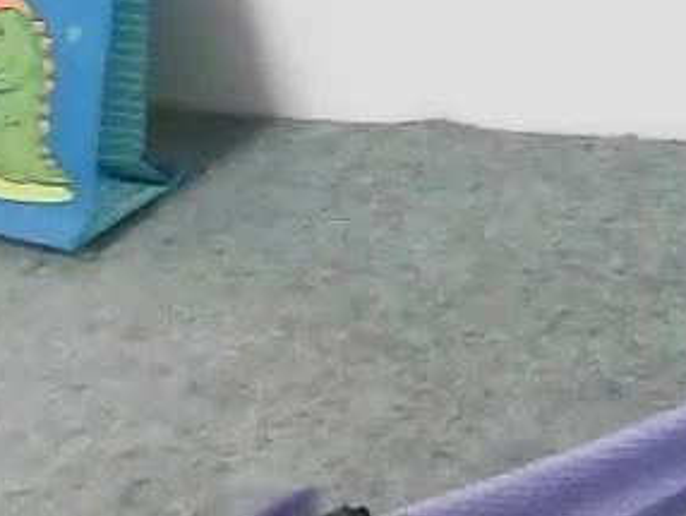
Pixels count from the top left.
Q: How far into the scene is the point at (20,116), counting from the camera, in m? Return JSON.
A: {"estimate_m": 0.592}
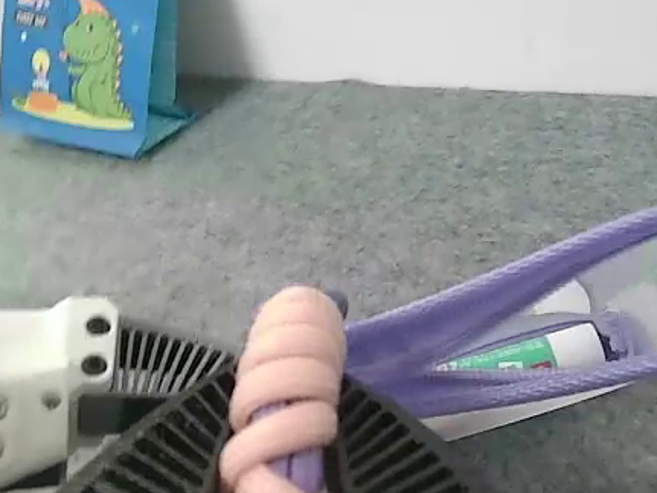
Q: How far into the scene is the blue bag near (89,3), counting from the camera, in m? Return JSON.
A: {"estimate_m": 0.601}
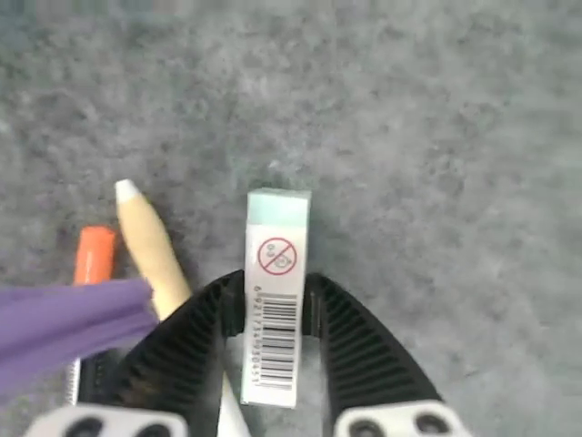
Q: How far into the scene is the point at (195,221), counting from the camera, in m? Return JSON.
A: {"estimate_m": 0.123}
